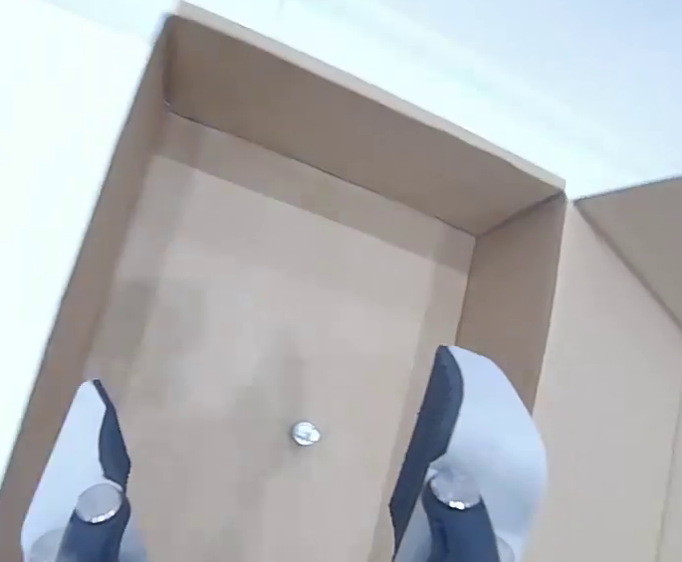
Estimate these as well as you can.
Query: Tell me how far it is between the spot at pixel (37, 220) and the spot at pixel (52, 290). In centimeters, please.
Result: 3.8 cm
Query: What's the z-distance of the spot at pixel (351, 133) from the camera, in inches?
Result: 10.3 in
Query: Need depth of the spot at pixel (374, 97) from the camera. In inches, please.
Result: 9.5 in
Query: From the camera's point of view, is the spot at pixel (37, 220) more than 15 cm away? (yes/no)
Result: yes
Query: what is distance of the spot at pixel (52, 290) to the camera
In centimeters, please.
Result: 23.2 cm
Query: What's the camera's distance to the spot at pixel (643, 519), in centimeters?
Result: 31.3 cm
